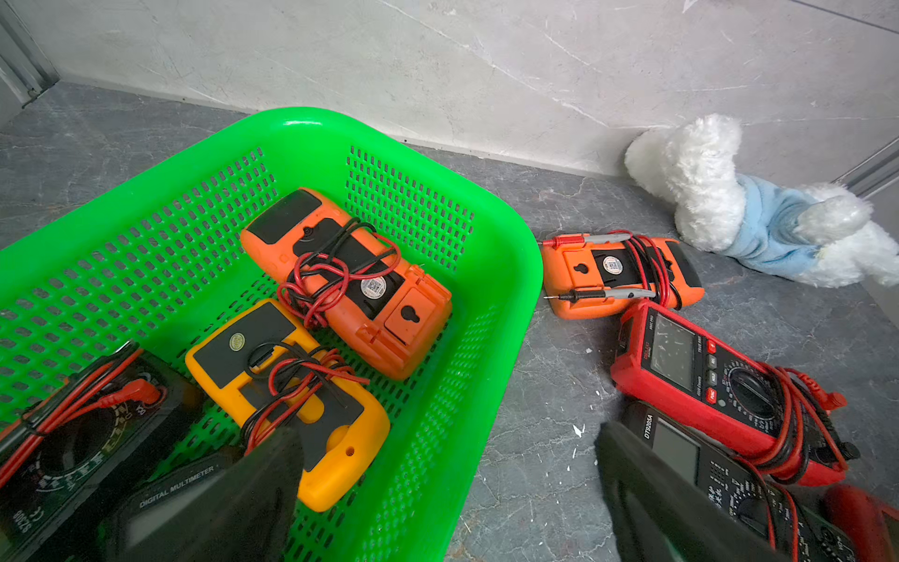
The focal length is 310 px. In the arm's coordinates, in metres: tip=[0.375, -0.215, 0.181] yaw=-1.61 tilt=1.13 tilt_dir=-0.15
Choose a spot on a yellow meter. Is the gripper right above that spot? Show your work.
Yellow meter: pixel (292, 389)
Going straight down, the gripper lands at: (408, 481)
Offset right in the picture ≈ -0.076 m
Offset up in the picture ≈ 0.046 m
Picture right, in the arm's axes = (cos(yaw), sin(yaw)) = (cos(-1.61), sin(-1.61)) = (-0.039, -0.999)
Picture up, in the arm's axes = (-sin(yaw), cos(yaw)) = (0.999, -0.039)
Move = offset right × picture right + offset up × picture up = -0.076 × (-0.039, -0.999) + 0.046 × (0.999, -0.039) = (0.049, 0.074) m
New position = tip + move = (0.375, -0.215) + (0.049, 0.074) = (0.424, -0.141) m
Length of the move = √(0.049² + 0.074²) = 0.089 m
Lined up (within 0.02 m)? 0.089 ≥ 0.02, so no
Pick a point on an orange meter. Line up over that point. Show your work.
Orange meter: pixel (350, 287)
Going straight down, the gripper lands at: (408, 481)
Offset right in the picture ≈ -0.053 m
Offset up in the picture ≈ 0.120 m
Picture right, in the arm's axes = (cos(yaw), sin(yaw)) = (cos(-1.61), sin(-1.61)) = (-0.039, -0.999)
Picture up, in the arm's axes = (-sin(yaw), cos(yaw)) = (0.999, -0.039)
Move = offset right × picture right + offset up × picture up = -0.053 × (-0.039, -0.999) + 0.120 × (0.999, -0.039) = (0.122, 0.048) m
New position = tip + move = (0.375, -0.215) + (0.122, 0.048) = (0.497, -0.167) m
Length of the move = √(0.122² + 0.048²) = 0.131 m
Lined up already (within 0.02 m)? 0.131 ≥ 0.02, so no
